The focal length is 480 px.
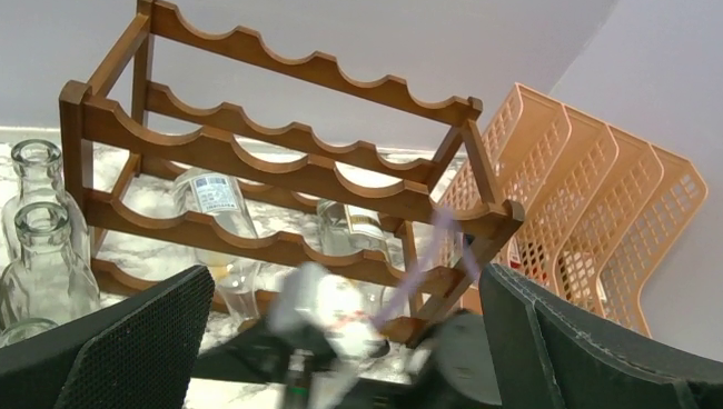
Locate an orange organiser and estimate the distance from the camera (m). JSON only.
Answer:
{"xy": [604, 219], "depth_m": 0.793}

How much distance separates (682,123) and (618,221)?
21.0 cm

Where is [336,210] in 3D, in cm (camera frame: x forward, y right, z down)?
(70.6, -3.6, 0.9)

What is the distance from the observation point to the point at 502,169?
81.7 centimetres

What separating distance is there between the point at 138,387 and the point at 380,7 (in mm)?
735

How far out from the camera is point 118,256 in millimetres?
596

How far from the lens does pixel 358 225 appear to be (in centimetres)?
66.3

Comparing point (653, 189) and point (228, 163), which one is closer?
point (228, 163)

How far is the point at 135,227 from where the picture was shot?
48.0 centimetres

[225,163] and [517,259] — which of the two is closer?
[225,163]

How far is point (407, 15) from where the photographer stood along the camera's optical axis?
774 millimetres

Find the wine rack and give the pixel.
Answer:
[281, 163]

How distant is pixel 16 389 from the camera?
2.58 inches

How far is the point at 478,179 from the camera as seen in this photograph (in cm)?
57.4

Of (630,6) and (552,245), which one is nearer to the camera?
(552,245)

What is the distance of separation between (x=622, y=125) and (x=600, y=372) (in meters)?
0.954

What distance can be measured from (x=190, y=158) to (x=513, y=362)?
0.369m

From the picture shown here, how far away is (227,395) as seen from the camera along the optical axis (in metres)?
0.523

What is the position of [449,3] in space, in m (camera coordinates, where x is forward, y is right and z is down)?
(0.784, 0.144, -0.326)
